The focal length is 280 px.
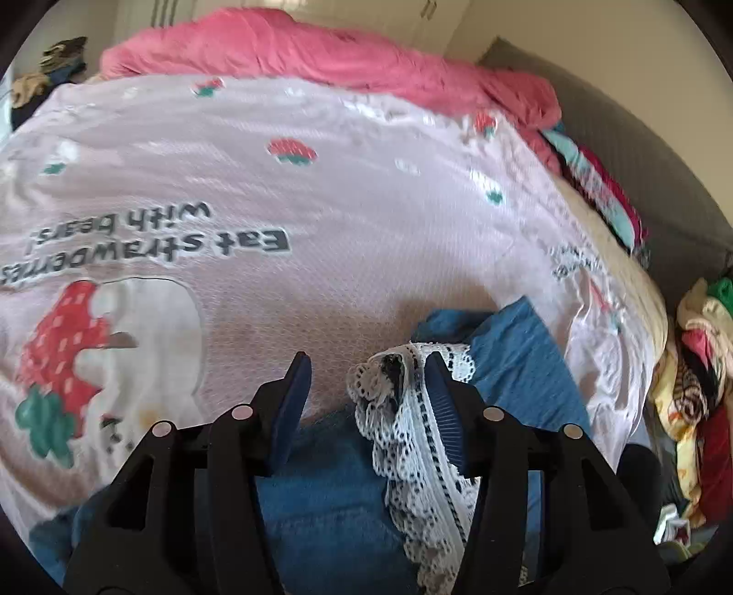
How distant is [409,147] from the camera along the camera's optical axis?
1.282 ft

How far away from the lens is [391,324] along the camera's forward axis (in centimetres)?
19.0

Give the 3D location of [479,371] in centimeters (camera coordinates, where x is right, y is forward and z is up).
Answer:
(6.8, 15.5, -4.8)

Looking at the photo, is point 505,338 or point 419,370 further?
point 505,338

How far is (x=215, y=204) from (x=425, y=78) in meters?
0.752

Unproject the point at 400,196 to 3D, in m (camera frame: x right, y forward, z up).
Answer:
(0.037, 0.291, 0.103)

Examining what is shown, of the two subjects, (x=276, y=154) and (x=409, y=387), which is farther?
(x=276, y=154)

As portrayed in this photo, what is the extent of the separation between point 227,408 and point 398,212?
0.228 m

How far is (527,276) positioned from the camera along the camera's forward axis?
0.295 m

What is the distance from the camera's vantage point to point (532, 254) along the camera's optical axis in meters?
0.331

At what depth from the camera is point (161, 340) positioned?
0.413ft

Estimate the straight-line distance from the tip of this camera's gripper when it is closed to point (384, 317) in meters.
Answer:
0.064

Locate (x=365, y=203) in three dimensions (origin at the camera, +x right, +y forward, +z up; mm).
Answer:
(0, 261, 84)

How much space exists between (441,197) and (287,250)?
215 mm

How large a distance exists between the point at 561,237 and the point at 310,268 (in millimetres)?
433

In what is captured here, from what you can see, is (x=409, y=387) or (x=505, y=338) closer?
(x=409, y=387)

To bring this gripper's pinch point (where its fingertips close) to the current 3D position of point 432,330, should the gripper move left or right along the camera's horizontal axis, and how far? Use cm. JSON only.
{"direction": "right", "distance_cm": 4.2}

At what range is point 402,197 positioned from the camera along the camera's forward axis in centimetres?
29.2

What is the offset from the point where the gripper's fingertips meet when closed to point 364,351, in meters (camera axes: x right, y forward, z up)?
(-0.001, 0.040, -0.002)

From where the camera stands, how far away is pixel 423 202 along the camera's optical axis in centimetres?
30.1

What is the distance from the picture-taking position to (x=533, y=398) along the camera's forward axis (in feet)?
0.515

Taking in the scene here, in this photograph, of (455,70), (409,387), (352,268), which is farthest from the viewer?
(455,70)

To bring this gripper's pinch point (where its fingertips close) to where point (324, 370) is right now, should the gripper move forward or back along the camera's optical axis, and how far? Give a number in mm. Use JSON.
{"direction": "forward", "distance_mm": 23}

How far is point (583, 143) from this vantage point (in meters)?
1.017

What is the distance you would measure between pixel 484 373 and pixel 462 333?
0.032m

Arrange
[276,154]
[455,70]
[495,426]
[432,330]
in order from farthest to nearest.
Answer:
[455,70], [276,154], [432,330], [495,426]

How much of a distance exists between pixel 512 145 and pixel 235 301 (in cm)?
60.9
